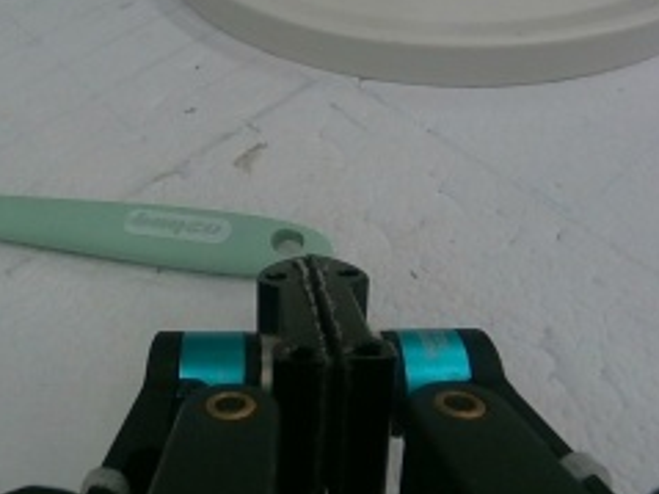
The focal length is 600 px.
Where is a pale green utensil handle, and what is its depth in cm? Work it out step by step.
Pixel: (194, 238)
Edges: (107, 257), (112, 202)
Apparent size = sqrt((112 - 107)**2 + (257 - 202)**2) = 55 px
Real size ~ 1.3 cm
Distance = focal length * real size / apparent size = 600 * 1.3 / 55 = 14.2 cm
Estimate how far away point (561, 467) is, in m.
0.059
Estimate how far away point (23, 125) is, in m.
0.168
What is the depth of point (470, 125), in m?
0.155
